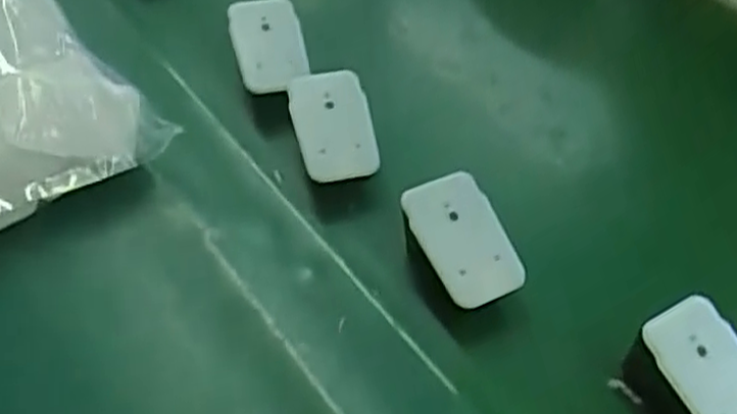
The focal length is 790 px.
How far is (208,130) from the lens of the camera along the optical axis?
0.435m

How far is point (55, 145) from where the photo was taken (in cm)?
40.3

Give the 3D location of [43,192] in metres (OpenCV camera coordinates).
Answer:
(-0.166, -0.008, 0.402)

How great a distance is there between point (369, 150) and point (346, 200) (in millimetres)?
31

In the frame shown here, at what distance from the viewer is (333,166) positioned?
0.431 metres

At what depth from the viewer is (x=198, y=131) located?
0.432 m

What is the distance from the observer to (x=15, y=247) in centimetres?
40.8

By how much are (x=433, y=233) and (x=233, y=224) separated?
11.7 cm

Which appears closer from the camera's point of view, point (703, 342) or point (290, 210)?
point (703, 342)

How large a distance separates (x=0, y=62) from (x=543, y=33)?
1.467 ft

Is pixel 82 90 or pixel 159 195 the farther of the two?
pixel 159 195

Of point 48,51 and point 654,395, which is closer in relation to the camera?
point 654,395

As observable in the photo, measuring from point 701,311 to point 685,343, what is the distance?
0.018 metres

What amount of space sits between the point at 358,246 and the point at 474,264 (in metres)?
0.079

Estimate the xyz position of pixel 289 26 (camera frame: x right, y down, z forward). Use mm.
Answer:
(-48, -109, 475)

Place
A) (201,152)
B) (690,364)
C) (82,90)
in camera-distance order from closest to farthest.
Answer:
(690,364) → (82,90) → (201,152)

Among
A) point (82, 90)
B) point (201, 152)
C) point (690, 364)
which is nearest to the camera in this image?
point (690, 364)

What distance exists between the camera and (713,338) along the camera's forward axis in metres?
0.352

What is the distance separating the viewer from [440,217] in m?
0.390

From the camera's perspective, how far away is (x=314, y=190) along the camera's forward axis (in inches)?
17.29

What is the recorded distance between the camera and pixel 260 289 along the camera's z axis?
1.353 ft

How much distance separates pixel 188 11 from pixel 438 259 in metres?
0.299

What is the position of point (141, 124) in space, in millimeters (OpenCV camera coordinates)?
(-120, -43, 417)
